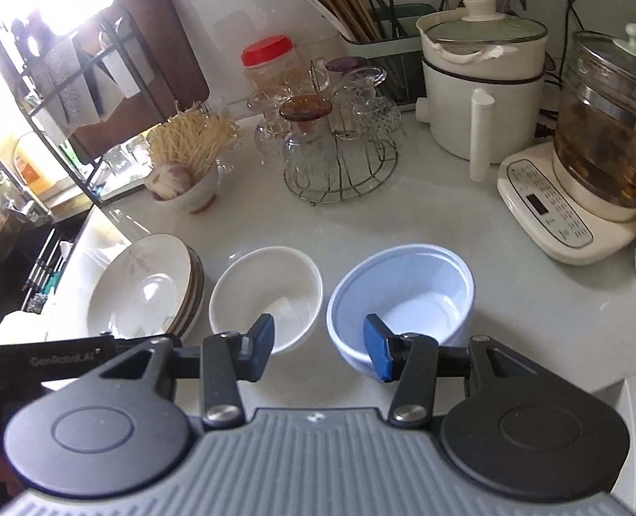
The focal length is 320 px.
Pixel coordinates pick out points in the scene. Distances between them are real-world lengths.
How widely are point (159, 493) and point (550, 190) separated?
1.320ft

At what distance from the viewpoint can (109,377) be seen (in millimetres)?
65

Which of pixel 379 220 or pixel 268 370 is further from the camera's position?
pixel 379 220

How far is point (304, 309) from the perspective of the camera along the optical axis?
33.3cm

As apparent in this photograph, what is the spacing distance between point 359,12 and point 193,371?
1.702 ft

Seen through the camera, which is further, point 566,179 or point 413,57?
point 413,57

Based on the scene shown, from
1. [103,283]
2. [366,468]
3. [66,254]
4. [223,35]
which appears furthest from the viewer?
[66,254]

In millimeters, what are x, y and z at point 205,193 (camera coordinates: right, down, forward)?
(-165, -94, 440)

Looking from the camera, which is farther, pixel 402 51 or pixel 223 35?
pixel 223 35

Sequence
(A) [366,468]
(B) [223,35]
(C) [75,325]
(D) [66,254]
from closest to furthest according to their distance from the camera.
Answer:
(A) [366,468] → (C) [75,325] → (B) [223,35] → (D) [66,254]

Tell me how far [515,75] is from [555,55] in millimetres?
386

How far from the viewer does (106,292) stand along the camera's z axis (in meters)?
0.379

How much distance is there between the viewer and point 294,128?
1.140 ft

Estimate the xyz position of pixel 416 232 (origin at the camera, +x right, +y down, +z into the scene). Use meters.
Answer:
(0.113, -0.029, 0.354)

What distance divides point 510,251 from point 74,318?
2.166 ft

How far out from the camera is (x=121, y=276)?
396 millimetres

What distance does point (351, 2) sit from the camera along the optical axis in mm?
370

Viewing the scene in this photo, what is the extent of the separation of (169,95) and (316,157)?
35.1 cm

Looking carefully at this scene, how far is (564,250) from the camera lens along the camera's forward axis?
0.249 meters

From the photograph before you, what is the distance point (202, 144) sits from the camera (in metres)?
0.422

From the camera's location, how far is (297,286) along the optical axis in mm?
342

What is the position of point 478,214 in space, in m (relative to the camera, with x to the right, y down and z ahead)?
(0.191, -0.051, 0.343)

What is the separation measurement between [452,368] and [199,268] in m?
0.325
